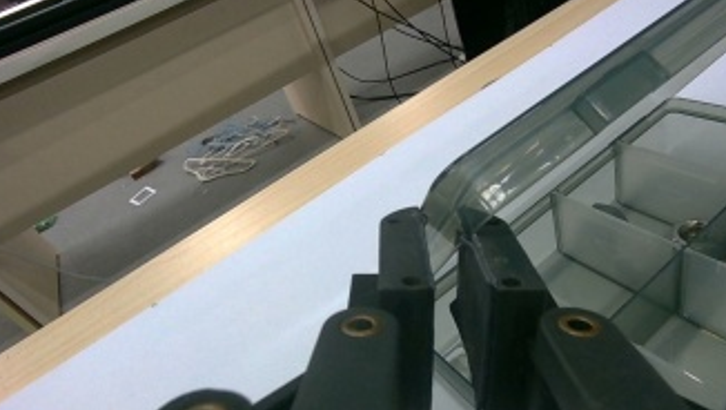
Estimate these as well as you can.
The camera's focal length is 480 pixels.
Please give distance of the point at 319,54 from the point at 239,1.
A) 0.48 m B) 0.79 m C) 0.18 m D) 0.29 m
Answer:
D)
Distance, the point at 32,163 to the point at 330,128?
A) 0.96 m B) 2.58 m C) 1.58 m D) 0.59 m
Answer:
A)
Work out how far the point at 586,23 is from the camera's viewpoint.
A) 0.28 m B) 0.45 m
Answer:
B)
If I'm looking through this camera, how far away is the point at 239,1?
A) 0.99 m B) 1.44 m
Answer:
B)
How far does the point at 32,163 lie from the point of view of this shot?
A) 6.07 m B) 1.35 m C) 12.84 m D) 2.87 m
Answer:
B)
